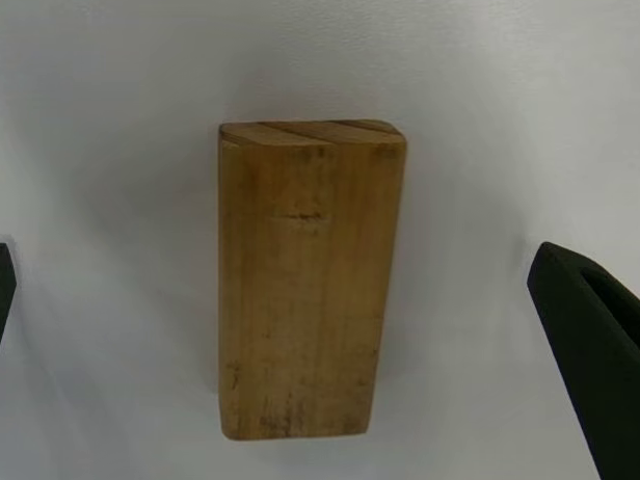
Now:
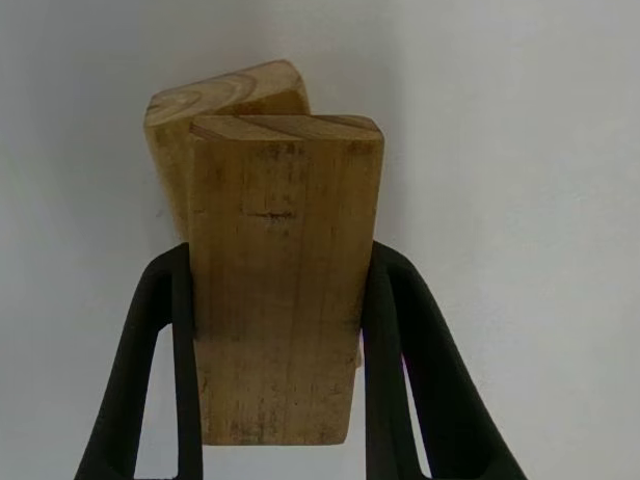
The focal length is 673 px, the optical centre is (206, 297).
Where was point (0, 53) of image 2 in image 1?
out of view
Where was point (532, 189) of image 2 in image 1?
out of view
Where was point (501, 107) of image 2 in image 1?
out of view
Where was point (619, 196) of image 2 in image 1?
out of view
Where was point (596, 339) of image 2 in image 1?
out of view
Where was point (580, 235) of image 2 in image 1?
out of view
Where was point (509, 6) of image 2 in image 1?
out of view
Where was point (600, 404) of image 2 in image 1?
out of view
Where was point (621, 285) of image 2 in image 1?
out of view
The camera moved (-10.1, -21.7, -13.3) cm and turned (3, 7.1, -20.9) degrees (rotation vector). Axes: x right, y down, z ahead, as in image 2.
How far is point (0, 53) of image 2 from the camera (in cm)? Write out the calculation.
In image 1: out of view, so can't triangulate
Estimated depth ≈ 17.2 cm
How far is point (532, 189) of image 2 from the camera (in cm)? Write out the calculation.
In image 1: out of view, so can't triangulate
Estimated depth ≈ 19.2 cm
